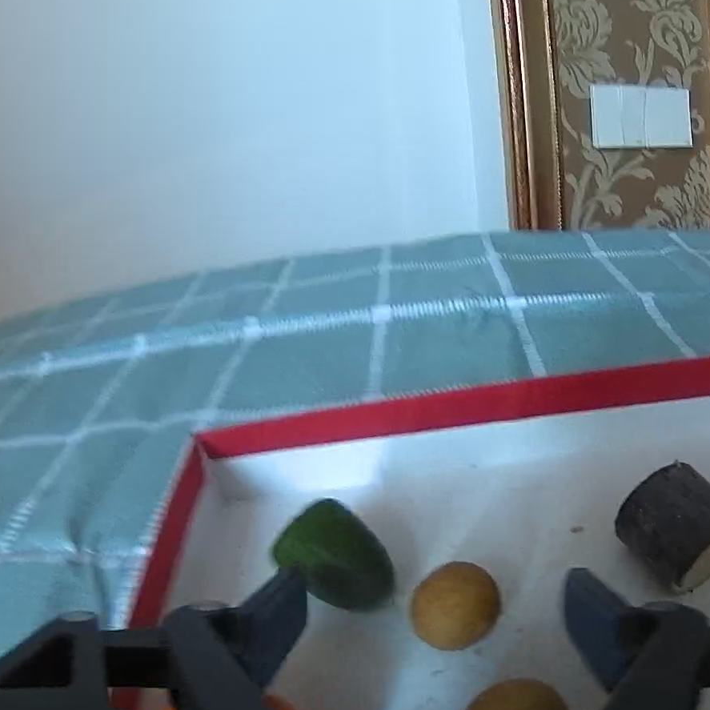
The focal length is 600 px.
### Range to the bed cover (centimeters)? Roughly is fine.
25 centimetres

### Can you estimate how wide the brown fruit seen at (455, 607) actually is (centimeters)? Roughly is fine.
3 centimetres

